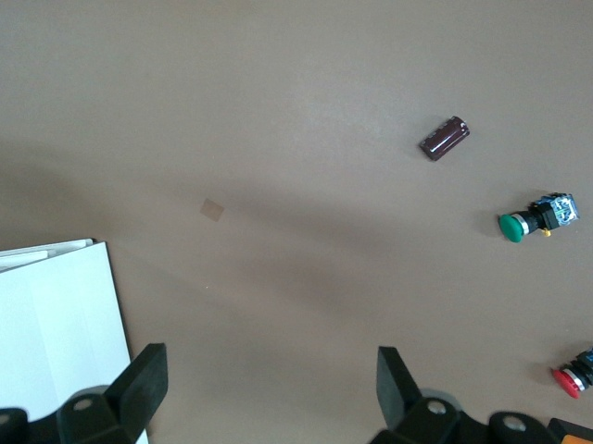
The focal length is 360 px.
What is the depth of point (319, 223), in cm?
49.2
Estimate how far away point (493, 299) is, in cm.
48.3
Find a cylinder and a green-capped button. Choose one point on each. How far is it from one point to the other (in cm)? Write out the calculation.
Cylinder: at (446, 139), depth ≈ 42.8 cm
Green-capped button: at (536, 217), depth ≈ 43.4 cm
Offset in the image plane ≈ 14.7 cm
Depth offset = 43.4 - 42.8 = 0.6 cm
Total distance = sqrt(offset in the image plane^2 + depth offset^2) = sqrt(14.7^2 + 0.6^2) = 14.7 cm
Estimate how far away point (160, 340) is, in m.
0.56
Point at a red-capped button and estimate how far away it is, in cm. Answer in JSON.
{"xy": [573, 379], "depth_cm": 46.4}
